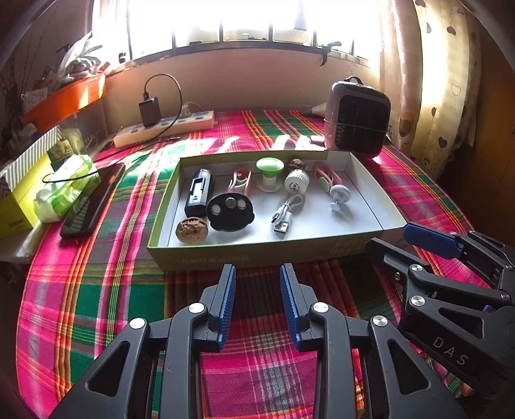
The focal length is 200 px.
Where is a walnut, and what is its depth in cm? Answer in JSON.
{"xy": [191, 229], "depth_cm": 16.5}
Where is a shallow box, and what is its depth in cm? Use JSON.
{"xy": [267, 255], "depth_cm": 15.3}
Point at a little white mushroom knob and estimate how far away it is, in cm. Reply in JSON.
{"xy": [340, 195], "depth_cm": 21.4}
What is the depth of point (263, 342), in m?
0.12
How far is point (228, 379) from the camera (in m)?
0.10
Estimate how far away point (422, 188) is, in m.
0.27
